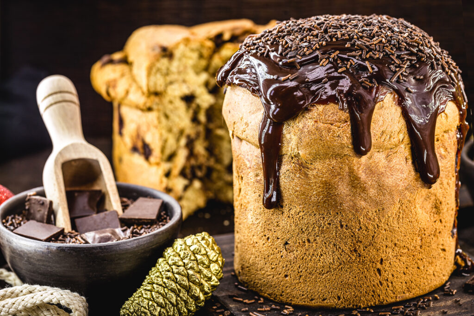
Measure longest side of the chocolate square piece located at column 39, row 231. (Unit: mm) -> About 26 millimeters
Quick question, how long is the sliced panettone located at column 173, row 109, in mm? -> About 161 millimeters
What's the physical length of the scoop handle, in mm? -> About 41 millimeters
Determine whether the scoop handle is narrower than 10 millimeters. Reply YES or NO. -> NO
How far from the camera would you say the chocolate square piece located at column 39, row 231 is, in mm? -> About 377 millimeters
